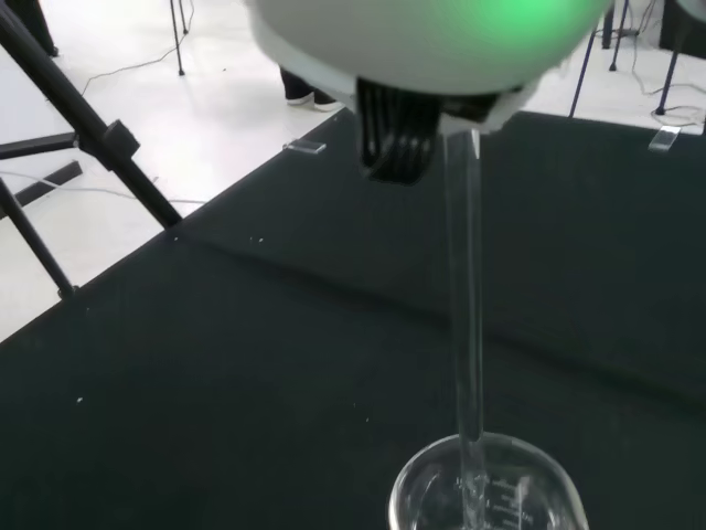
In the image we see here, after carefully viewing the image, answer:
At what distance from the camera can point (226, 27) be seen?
136.05 inches

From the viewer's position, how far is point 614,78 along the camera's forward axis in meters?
2.51

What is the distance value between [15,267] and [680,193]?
1808mm

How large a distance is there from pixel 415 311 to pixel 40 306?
151.8 centimetres

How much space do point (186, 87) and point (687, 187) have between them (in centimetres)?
256.8

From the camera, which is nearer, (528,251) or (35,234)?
(528,251)

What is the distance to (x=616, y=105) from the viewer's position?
233.6 cm

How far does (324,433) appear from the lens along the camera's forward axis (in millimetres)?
398

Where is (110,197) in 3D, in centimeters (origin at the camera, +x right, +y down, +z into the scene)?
(-77.5, -21.8, 214.1)

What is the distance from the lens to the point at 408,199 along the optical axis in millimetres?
602

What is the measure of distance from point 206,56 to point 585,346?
2.99 m

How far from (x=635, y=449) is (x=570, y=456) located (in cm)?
3.4

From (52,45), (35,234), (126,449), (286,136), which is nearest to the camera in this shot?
(126,449)

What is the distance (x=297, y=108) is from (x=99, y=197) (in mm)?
809

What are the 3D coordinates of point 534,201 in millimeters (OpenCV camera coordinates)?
(151, -55, 575)

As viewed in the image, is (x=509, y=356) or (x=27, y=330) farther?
(x=27, y=330)

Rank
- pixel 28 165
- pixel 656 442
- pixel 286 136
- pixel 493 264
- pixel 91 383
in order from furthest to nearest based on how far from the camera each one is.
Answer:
1. pixel 286 136
2. pixel 28 165
3. pixel 493 264
4. pixel 91 383
5. pixel 656 442

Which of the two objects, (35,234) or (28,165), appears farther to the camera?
(28,165)

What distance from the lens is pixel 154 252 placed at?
58.0 centimetres

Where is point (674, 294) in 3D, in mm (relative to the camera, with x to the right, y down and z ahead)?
(215, 19, 461)

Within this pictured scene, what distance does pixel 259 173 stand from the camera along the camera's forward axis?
675mm

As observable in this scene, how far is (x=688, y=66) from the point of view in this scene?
99.20 inches

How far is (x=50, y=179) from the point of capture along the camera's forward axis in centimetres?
220.8
